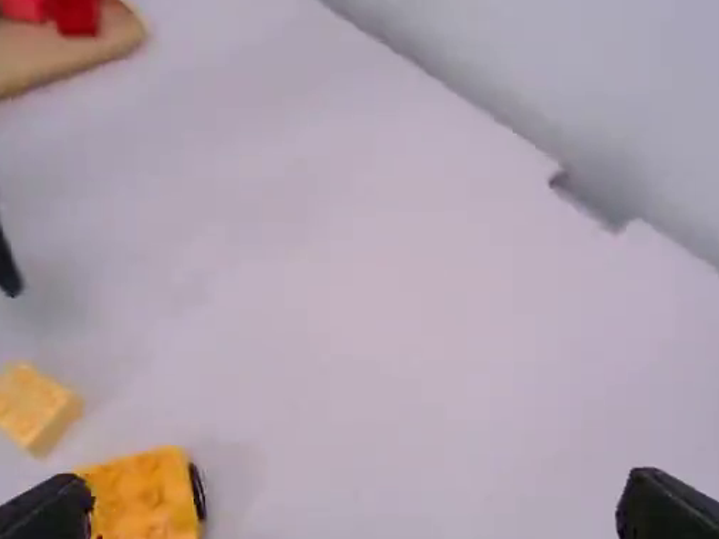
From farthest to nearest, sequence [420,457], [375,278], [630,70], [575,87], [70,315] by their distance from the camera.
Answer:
[575,87], [630,70], [375,278], [70,315], [420,457]

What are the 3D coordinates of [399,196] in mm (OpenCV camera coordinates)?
(29, -52, 411)

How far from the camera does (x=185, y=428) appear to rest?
0.29 meters

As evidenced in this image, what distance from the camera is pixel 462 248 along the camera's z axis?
0.39m

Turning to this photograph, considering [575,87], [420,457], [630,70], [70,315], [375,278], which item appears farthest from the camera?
[575,87]

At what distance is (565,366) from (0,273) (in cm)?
30.5

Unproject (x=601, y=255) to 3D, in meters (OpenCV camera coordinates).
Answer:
(0.175, -0.010, 0.404)

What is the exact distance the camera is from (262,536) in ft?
0.85

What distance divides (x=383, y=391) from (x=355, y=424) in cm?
2.6

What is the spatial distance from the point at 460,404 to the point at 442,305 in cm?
6.8

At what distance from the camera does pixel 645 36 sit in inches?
15.57

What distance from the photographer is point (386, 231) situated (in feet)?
1.28

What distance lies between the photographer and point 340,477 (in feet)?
0.93

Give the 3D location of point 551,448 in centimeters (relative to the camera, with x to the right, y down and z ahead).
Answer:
(10.7, 10.0, 30.7)

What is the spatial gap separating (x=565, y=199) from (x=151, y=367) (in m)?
0.32

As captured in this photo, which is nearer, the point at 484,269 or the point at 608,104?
the point at 484,269

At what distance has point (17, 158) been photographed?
1.264 feet

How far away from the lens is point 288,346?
1.064 feet

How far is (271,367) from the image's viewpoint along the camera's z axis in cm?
31.5

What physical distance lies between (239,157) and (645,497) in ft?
1.23

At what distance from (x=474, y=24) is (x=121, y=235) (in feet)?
1.10

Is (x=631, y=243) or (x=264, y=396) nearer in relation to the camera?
(x=264, y=396)

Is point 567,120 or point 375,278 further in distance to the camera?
point 567,120
